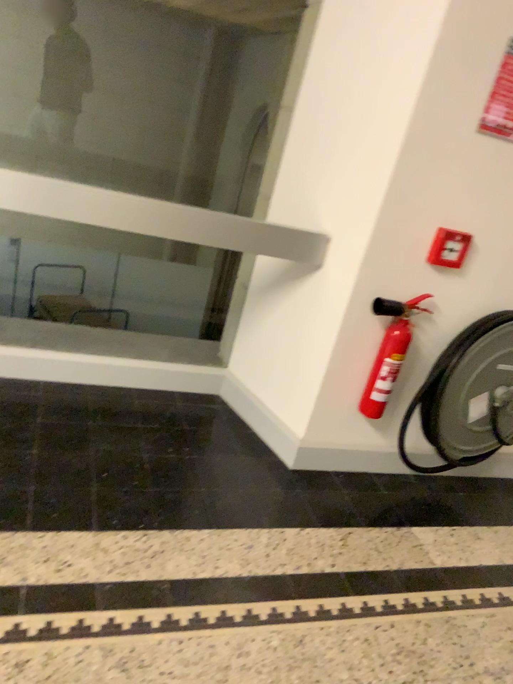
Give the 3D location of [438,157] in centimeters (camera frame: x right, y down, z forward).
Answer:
(63, -64, 198)

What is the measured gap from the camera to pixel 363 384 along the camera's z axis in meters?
2.33

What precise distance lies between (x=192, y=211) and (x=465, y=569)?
164 centimetres

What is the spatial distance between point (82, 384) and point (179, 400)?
1.44 feet

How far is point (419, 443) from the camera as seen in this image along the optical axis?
102 inches

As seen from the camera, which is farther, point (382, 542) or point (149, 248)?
point (149, 248)

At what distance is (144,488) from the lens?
2.04 metres

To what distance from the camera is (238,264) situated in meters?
2.65

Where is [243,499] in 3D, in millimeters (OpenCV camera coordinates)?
(-54, 598, 2123)

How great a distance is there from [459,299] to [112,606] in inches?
66.2

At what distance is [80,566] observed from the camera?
1668mm

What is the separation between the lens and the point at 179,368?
8.95 ft

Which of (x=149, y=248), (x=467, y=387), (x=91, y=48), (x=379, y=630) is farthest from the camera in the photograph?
(x=149, y=248)

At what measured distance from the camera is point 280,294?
96.6 inches

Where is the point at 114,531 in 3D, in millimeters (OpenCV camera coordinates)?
(-458, 615, 1818)

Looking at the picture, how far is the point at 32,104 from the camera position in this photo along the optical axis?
6.80ft

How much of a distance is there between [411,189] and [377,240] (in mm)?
211

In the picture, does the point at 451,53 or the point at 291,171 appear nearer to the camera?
the point at 451,53

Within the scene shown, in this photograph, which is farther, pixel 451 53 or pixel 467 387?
pixel 467 387

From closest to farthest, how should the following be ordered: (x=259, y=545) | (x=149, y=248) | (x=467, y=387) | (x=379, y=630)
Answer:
1. (x=379, y=630)
2. (x=259, y=545)
3. (x=467, y=387)
4. (x=149, y=248)

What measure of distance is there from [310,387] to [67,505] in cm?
102

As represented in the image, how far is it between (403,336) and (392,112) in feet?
2.66

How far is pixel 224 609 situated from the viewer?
166cm
